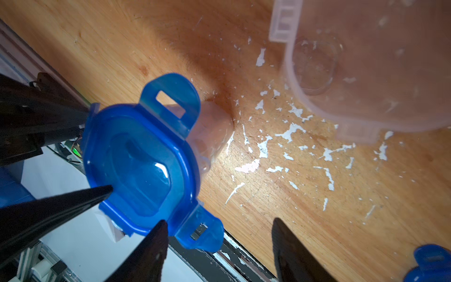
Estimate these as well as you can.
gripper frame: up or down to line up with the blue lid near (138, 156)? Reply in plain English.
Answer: Go up.
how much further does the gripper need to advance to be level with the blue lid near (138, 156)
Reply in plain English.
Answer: 1.8 centimetres ahead.
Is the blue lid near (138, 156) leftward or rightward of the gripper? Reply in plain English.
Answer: left
